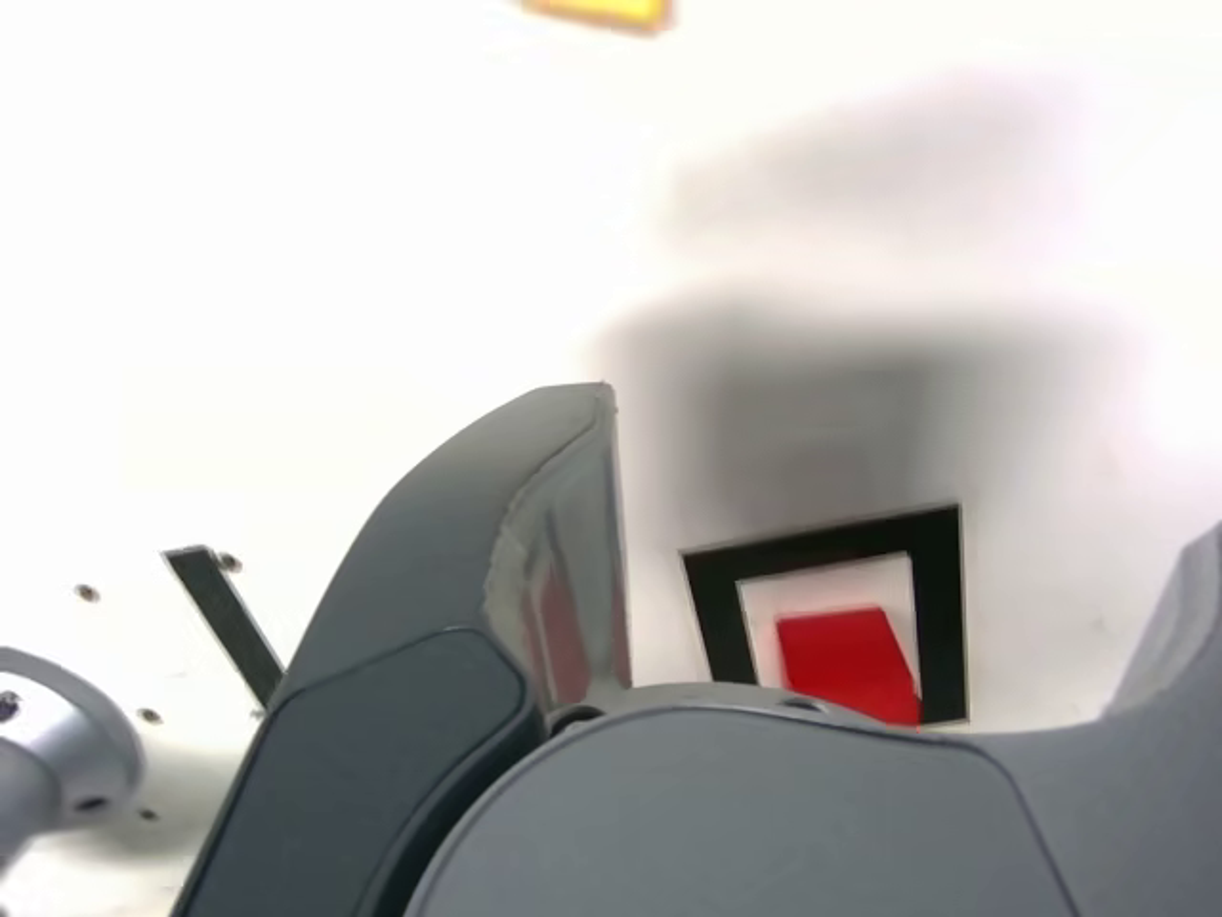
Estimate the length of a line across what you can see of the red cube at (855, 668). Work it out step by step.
Actual size ≈ 4.1 cm
Edge pixels: (782, 676), (908, 664)
Size in pixels = √((908 - 782)² + (676 - 664)²) = 127 px
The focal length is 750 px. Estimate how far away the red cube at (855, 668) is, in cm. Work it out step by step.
Depth = focal length × actual size / size in pixels = 750 × 4.1 / 127 = 24.2 cm
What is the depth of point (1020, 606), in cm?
27.2
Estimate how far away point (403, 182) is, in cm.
21.3
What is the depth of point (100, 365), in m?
0.245
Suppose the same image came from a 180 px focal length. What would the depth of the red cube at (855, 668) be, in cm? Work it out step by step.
Depth = focal length × actual size / size in pixels = 180 × 4.1 / 127 = 5.8 cm
